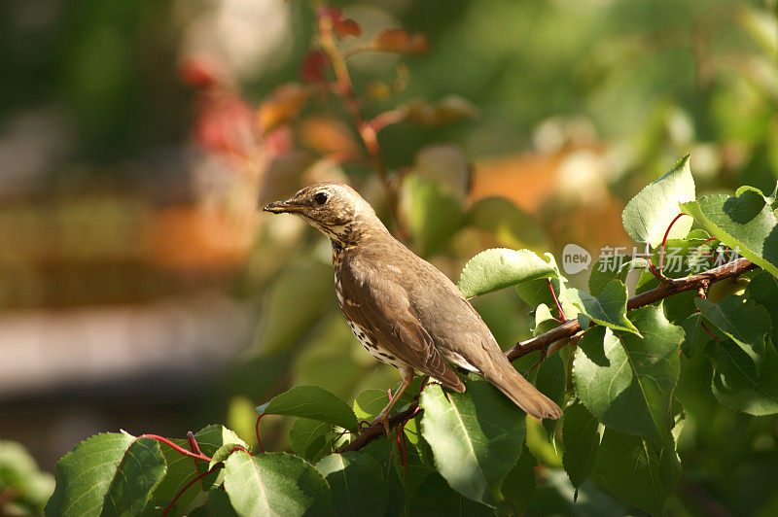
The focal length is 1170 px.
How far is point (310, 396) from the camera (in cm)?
71.0
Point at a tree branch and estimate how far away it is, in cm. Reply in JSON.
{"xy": [576, 328], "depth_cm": 70.2}
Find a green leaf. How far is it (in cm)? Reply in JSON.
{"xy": [630, 373], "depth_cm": 68.0}
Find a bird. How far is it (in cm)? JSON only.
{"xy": [406, 301], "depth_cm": 78.4}
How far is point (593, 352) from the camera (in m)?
0.69
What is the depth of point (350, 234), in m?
0.88
